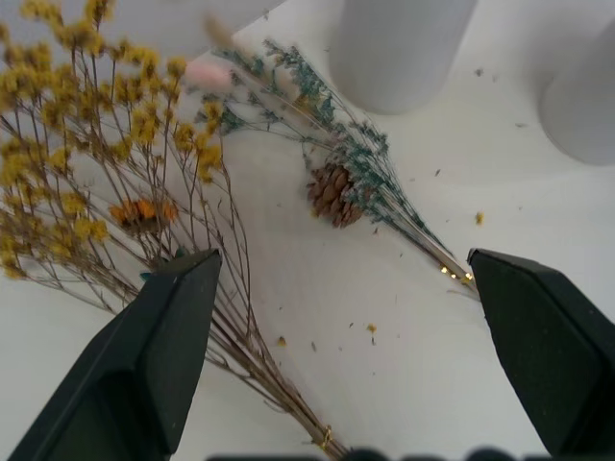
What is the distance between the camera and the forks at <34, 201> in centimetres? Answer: not visible
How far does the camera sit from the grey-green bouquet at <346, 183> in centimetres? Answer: 23.1
